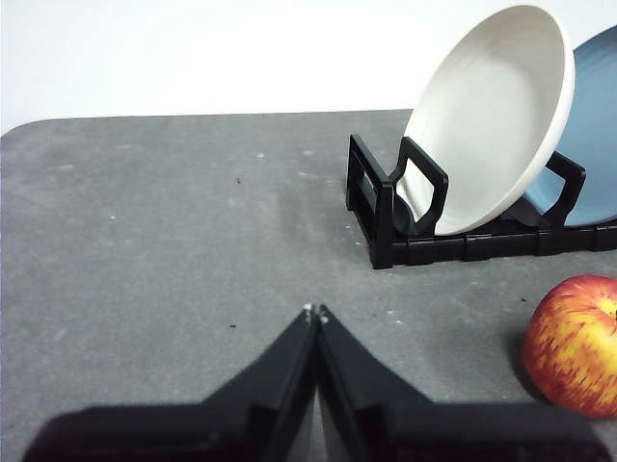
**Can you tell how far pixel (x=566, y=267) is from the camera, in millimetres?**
380 millimetres

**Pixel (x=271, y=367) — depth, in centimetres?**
9.2 centimetres

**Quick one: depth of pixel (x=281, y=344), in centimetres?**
10.3 centimetres

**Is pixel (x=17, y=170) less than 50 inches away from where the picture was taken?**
Yes

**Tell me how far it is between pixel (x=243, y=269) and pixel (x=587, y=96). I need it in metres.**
0.387 metres

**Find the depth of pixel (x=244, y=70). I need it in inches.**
29.0 inches

